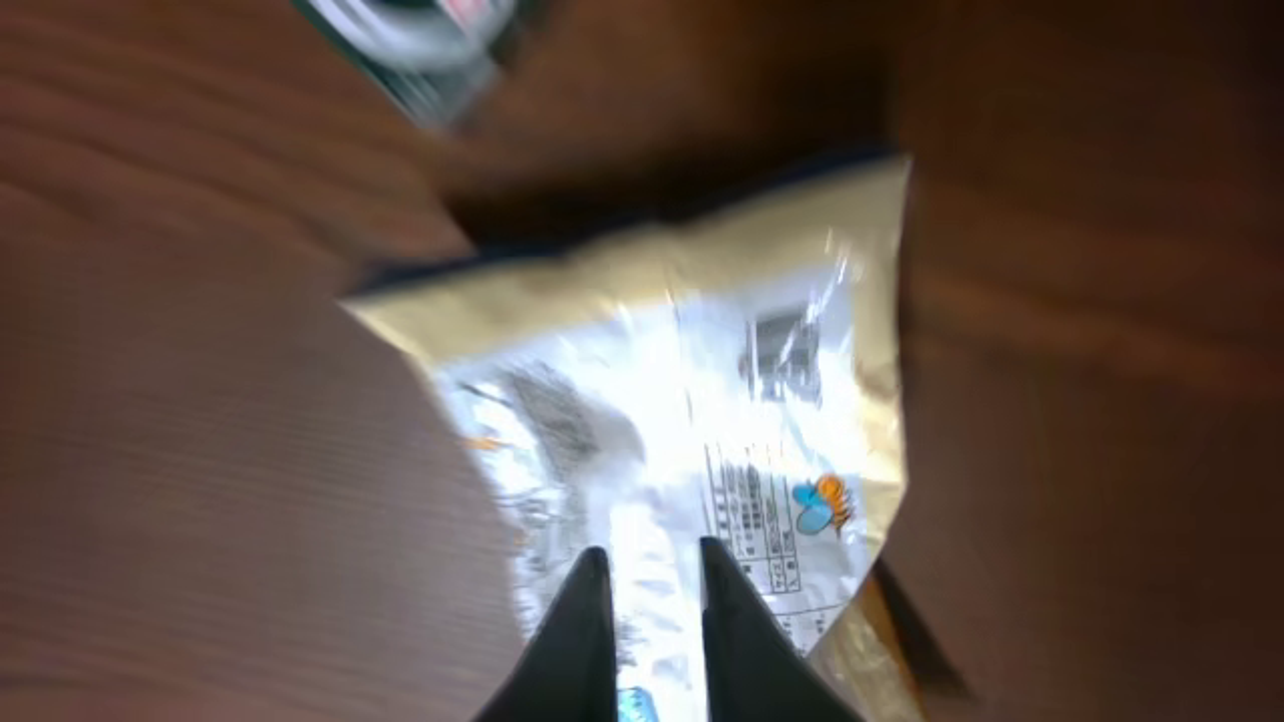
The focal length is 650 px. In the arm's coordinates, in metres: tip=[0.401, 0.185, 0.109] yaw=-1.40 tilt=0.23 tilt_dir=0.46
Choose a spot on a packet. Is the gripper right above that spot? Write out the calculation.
Packet: pixel (657, 370)
Going straight down, the gripper lands at: (659, 407)
Gap right in the image: about 0.000 m
Gap up in the image: about 0.011 m
Image right, in the arm's axes = (cos(yaw), sin(yaw)) = (cos(-1.40), sin(-1.40)) = (0.170, -0.985)
Image up, in the arm's axes = (-sin(yaw), cos(yaw)) = (0.985, 0.170)
Move = gap right * image right + gap up * image up = 0.000 * (0.170, -0.985) + 0.011 * (0.985, 0.170) = (0.011, 0.002) m
Goal = tip + move = (0.401, 0.185) + (0.011, 0.002) = (0.412, 0.187) m
Length of the move = sqrt(0.011^2 + 0.002^2) = 0.011 m
Lined up (within 0.02 m)? 0.011 < 0.02, so yes
